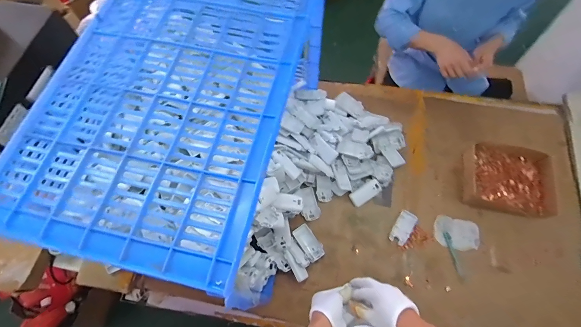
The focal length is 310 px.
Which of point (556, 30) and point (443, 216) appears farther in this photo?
point (556, 30)

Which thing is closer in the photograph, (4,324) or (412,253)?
(412,253)

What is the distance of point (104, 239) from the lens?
0.417 metres

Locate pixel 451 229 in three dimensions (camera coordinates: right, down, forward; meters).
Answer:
(0.420, 0.172, 0.804)

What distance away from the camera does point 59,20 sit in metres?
0.782

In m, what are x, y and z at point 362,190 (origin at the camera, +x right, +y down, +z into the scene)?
(0.197, 0.074, 0.845)

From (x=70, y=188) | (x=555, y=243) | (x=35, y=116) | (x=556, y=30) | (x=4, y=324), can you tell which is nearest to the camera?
(x=70, y=188)

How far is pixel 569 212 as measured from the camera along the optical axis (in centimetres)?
76.8

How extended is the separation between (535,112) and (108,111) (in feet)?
3.611

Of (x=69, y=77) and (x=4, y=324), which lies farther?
(x=4, y=324)

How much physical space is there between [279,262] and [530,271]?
61.8 cm

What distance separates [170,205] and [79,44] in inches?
15.04

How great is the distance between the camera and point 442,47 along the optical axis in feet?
2.900

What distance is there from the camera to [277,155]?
0.798 meters

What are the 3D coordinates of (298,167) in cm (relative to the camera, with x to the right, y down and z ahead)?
(2.1, 1.1, 82.0)

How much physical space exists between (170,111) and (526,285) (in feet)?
2.913

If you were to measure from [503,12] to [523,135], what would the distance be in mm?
380

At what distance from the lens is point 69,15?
1001 millimetres

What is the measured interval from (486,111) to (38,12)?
4.259 ft

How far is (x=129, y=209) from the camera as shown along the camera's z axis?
1.417 ft

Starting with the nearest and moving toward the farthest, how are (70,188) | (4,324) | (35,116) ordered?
(70,188) < (35,116) < (4,324)

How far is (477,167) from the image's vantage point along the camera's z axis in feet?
2.707

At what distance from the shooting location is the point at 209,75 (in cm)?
53.3
